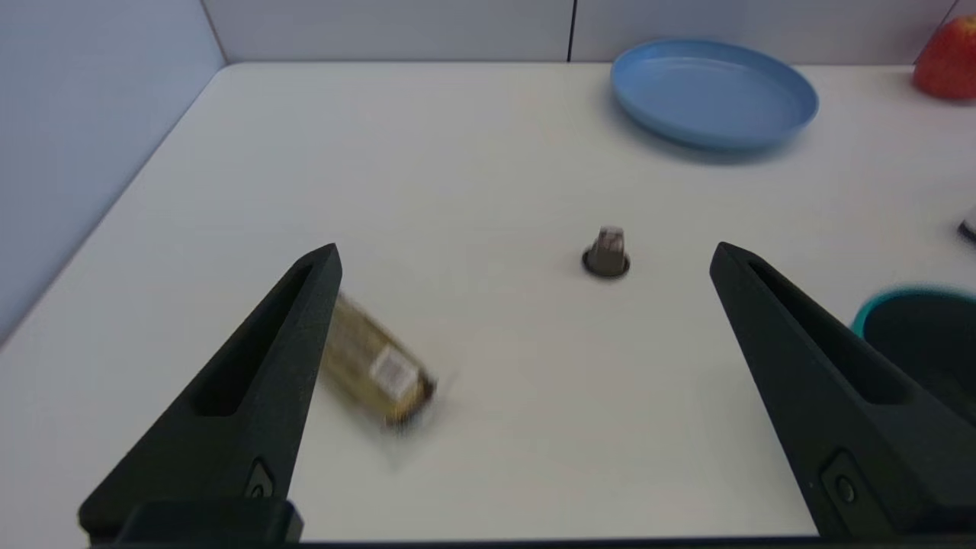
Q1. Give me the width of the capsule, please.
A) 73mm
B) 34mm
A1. B)

